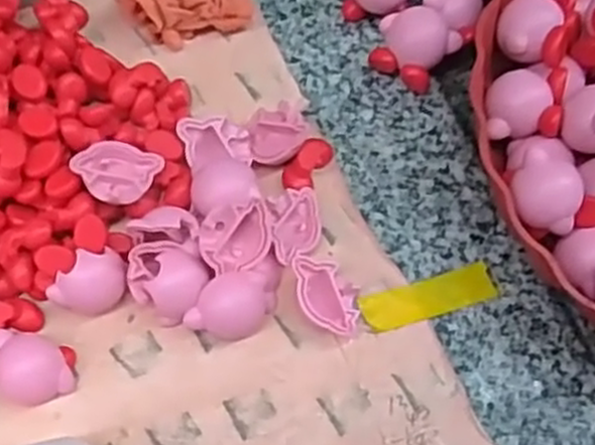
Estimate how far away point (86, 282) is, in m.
0.311
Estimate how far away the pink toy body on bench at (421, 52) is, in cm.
36.9
